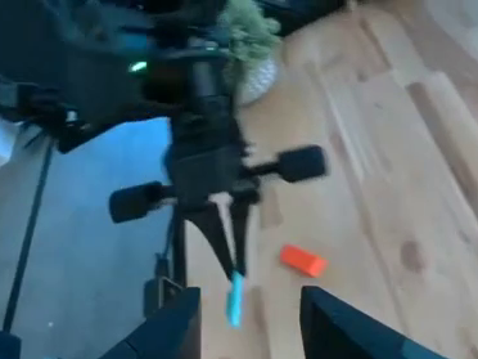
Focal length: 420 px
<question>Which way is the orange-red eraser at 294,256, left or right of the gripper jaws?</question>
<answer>right</answer>
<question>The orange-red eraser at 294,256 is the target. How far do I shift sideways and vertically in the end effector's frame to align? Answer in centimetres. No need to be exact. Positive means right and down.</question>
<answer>7, 13</answer>
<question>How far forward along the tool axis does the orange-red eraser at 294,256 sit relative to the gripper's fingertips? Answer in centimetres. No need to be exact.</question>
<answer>32</answer>
